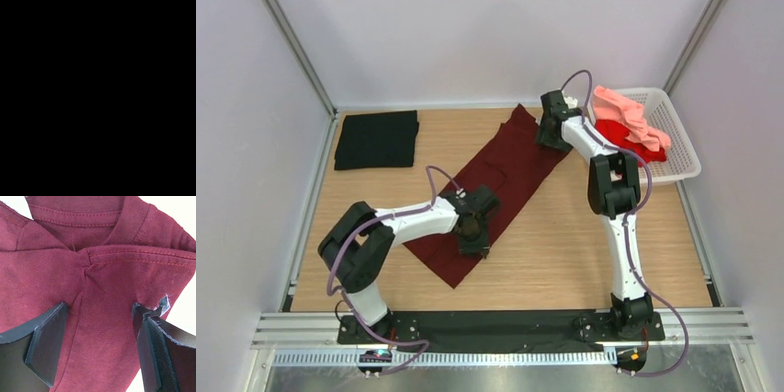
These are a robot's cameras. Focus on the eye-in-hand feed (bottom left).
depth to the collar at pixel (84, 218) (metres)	0.132
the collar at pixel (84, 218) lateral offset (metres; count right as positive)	-0.011
